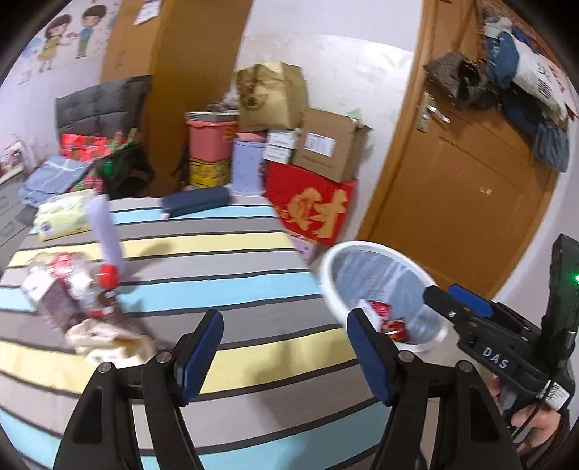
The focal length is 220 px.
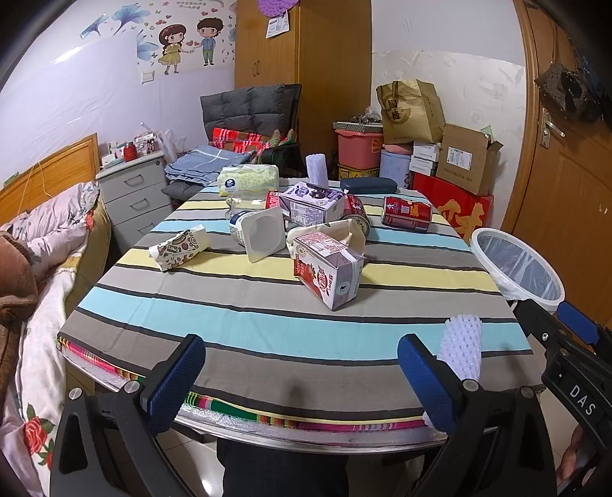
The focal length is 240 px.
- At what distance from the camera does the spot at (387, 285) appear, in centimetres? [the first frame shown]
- about 42.1 cm
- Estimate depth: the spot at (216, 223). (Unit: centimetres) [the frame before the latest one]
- about 37.5 cm
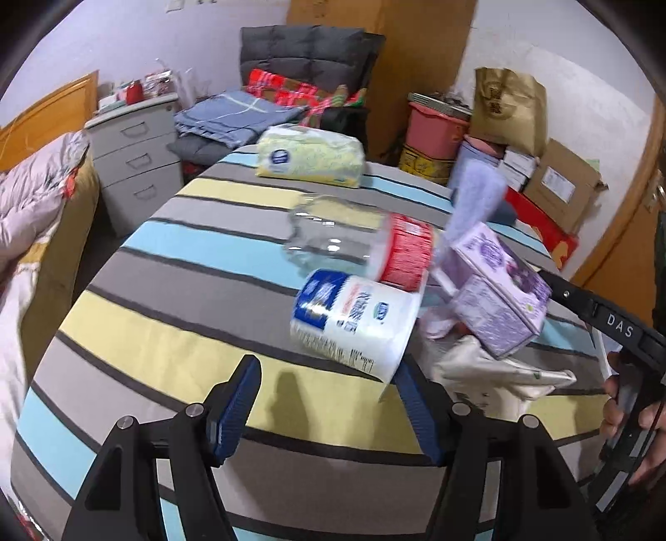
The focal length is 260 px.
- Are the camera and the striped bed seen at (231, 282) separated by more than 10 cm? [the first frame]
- yes
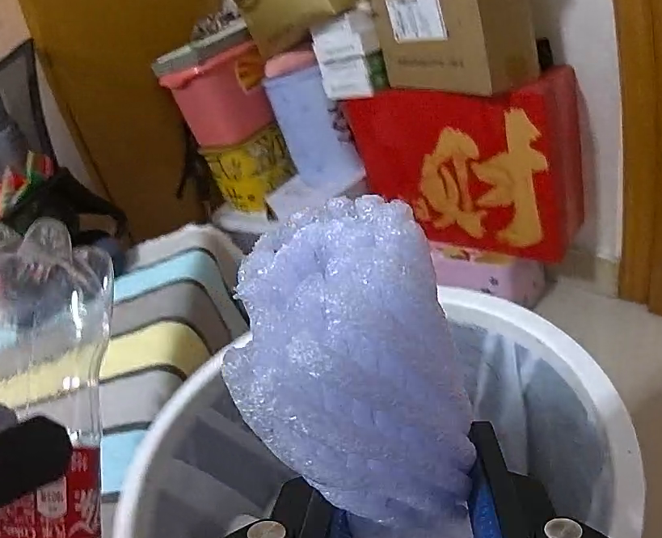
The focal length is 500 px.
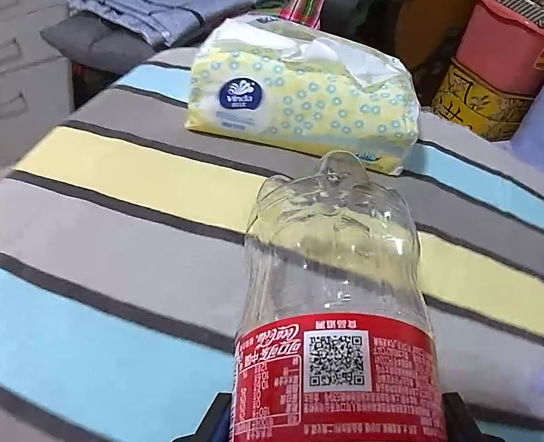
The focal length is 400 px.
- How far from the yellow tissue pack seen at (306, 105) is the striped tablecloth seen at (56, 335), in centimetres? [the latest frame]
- about 16.0 cm
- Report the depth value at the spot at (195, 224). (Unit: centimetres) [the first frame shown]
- about 35.9 cm
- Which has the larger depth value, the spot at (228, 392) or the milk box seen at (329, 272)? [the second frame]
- the milk box seen at (329, 272)
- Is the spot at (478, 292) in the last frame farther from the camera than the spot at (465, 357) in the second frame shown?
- yes
